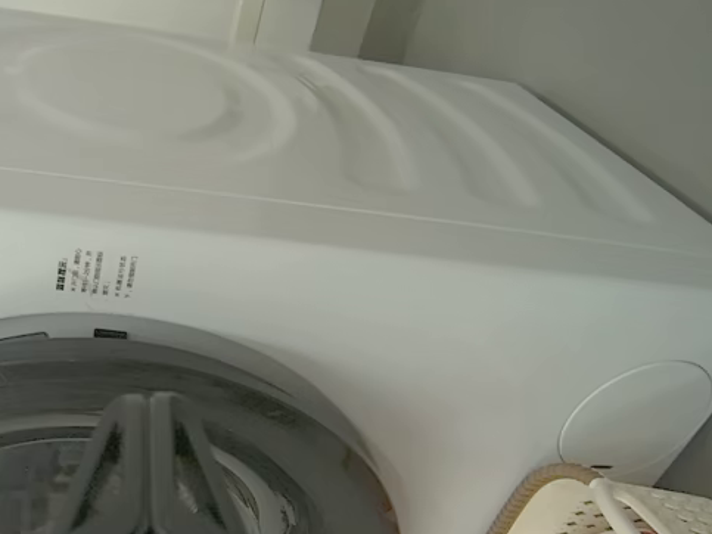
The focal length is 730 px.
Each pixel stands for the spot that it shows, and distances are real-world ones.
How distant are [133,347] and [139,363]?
0.013 m

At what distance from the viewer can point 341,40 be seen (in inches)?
53.82

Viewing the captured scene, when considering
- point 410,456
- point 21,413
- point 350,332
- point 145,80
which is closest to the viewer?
point 21,413

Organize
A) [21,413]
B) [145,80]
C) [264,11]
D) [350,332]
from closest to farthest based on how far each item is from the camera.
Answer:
[21,413], [350,332], [145,80], [264,11]

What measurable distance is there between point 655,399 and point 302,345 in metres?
0.266

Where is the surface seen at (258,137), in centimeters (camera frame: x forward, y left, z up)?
(60.3, 7.8, 10.2)

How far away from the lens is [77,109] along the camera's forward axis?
0.556 meters

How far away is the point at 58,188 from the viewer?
439 millimetres

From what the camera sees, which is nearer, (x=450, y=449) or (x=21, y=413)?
(x=21, y=413)

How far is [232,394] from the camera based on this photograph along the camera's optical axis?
44.1 cm

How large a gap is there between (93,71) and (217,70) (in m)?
0.131

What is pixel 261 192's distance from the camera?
510 millimetres

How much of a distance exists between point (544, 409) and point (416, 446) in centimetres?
9.2

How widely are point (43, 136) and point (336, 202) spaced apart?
21.2 cm

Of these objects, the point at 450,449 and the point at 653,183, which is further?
the point at 653,183

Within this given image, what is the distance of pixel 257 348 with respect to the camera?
48.6cm

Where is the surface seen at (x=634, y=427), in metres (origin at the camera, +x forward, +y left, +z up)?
(0.608, -0.197, -0.121)

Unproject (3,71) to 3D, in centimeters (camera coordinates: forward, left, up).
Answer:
(58.2, 29.0, 16.9)

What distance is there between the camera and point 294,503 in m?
0.511

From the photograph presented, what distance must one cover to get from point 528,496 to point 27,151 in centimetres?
45.3

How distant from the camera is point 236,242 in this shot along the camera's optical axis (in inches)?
17.63

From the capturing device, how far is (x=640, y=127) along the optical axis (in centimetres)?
81.4
